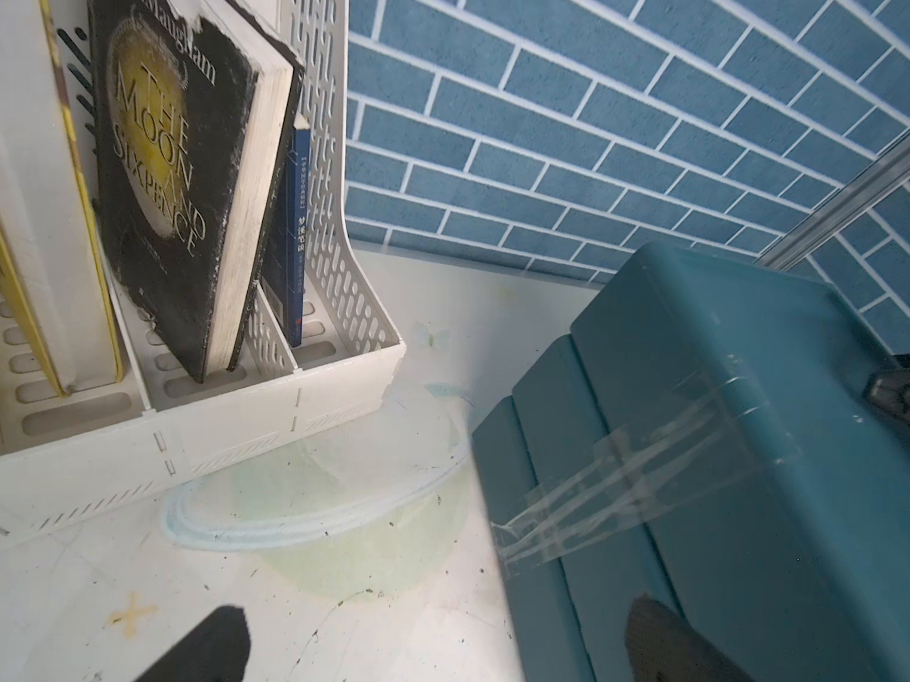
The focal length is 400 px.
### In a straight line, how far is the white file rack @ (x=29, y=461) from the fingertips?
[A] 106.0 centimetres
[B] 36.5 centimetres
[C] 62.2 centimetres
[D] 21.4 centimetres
D

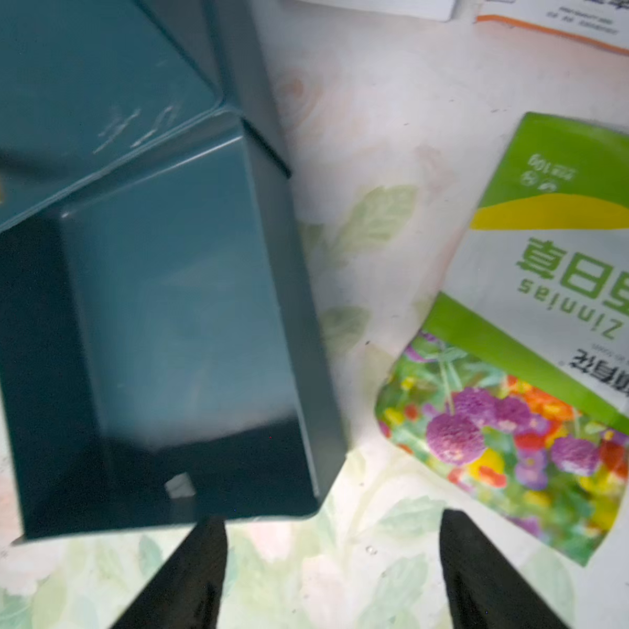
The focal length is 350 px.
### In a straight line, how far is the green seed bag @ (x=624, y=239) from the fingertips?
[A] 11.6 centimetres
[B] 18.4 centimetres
B

